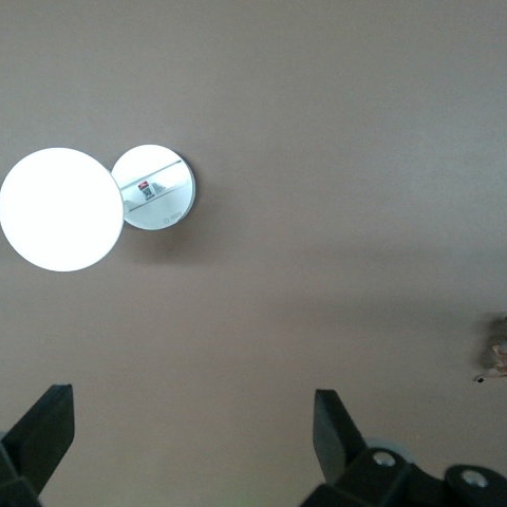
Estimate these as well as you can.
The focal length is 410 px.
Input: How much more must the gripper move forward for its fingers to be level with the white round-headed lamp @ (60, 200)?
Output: about 9.1 in
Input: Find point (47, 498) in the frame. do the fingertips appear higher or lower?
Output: higher
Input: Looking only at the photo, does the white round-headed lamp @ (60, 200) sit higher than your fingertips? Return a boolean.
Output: true
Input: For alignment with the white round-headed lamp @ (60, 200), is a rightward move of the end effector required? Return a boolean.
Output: false
